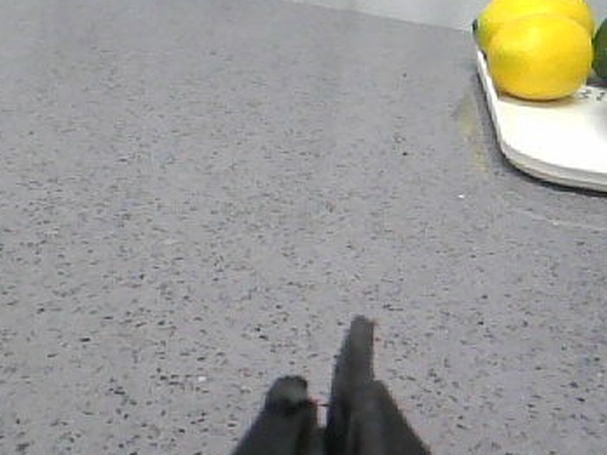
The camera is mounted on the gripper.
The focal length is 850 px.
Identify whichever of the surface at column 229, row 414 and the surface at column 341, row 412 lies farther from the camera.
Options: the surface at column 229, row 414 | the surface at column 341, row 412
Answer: the surface at column 229, row 414
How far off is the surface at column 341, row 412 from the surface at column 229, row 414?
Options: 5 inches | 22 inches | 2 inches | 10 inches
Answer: 5 inches
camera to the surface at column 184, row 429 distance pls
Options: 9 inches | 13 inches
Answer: 9 inches
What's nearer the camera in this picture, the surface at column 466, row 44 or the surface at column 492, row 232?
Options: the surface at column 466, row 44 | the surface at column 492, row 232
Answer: the surface at column 492, row 232
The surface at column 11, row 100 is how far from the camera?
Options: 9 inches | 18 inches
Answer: 18 inches
